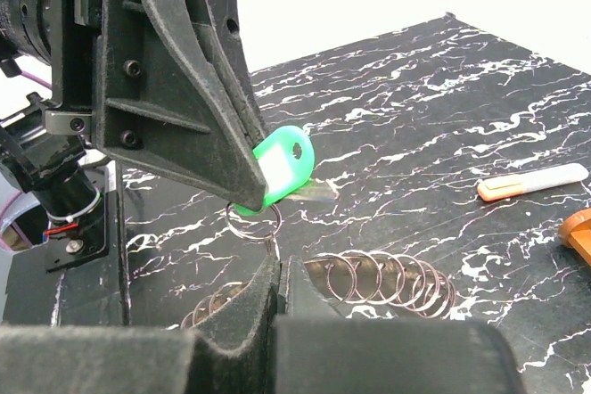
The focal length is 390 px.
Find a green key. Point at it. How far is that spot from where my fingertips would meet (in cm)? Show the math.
Where the fingertips would meet: at (282, 263), depth ≈ 14.9 cm
Green key: at (284, 155), depth ≈ 13.7 cm
Ahead = object depth − fingertip depth = 13.7 − 14.9 = -1.2 cm
Right of the fingertips ≈ 0.1 cm
Down from the fingertips ≈ -4.0 cm
Distance = √(ahead² + right² + down²) = √((-1.2)² + 0.1² + (-4.0)²) = 4.2 cm
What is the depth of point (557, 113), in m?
0.520
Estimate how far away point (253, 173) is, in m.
0.142
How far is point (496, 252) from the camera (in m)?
0.370
